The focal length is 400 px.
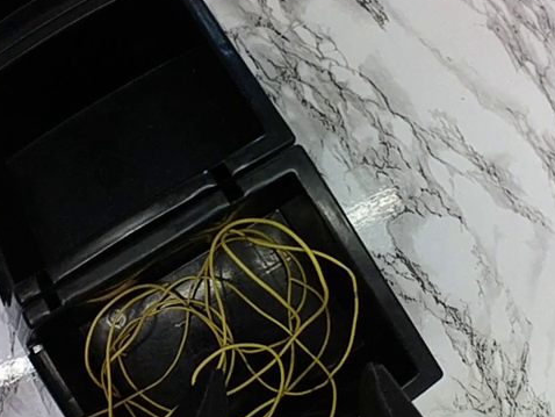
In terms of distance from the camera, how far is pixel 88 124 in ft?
0.771

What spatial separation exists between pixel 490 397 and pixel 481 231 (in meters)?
0.118

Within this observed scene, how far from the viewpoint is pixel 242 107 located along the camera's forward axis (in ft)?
0.602

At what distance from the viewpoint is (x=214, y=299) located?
22.3cm

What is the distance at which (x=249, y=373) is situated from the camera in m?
0.213

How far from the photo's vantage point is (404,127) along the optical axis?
0.255 meters

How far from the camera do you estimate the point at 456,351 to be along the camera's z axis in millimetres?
234

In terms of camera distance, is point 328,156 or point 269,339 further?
point 328,156

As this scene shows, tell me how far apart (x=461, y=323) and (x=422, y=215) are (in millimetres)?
77

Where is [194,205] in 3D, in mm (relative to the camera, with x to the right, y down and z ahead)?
(-33, -1, 157)

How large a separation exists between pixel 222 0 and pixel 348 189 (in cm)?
16.3

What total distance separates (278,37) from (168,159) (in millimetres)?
113

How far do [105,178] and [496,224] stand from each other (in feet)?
0.854

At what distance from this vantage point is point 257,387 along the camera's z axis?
0.210 metres

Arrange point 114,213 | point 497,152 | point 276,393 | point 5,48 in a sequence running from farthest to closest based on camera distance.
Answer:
point 497,152
point 114,213
point 276,393
point 5,48

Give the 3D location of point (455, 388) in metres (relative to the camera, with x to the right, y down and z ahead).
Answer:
(0.116, 0.121, 0.230)

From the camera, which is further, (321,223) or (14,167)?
(14,167)

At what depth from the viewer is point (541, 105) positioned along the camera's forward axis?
270 mm

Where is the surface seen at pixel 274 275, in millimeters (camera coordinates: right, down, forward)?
(-2, 39, 229)

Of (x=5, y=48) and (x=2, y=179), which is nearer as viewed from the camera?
(x=5, y=48)

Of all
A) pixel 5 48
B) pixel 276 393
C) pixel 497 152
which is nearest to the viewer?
pixel 5 48

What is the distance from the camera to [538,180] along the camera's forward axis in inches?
10.17

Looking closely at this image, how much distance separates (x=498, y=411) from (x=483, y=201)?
15.2cm
